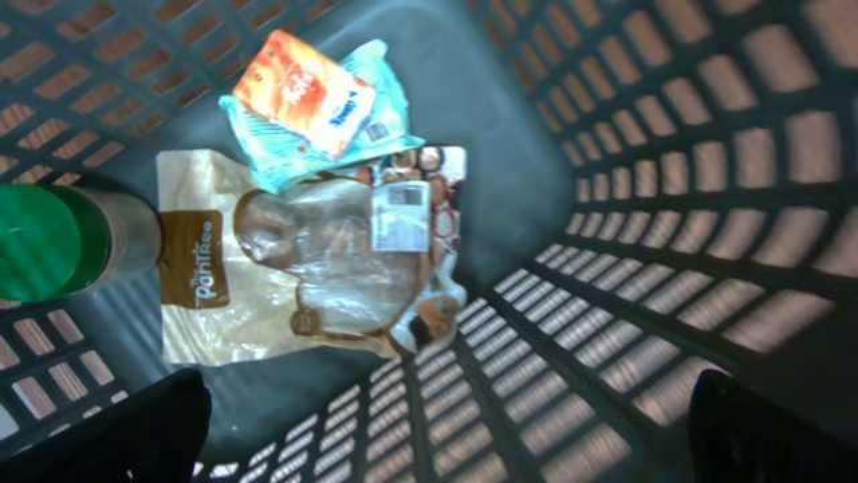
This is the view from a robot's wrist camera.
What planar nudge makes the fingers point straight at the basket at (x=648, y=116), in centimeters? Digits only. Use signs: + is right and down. [11.0, -3.4]
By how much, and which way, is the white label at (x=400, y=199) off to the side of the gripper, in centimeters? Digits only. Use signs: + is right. -2.1
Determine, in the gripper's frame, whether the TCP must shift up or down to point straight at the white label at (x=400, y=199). down
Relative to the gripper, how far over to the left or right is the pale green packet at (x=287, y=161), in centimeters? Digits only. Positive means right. -10.0
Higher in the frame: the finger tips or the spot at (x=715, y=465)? the finger tips
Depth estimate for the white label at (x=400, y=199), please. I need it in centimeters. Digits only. 31.0
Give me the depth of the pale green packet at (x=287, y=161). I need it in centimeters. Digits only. 30.5
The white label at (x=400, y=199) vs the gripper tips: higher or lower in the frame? higher
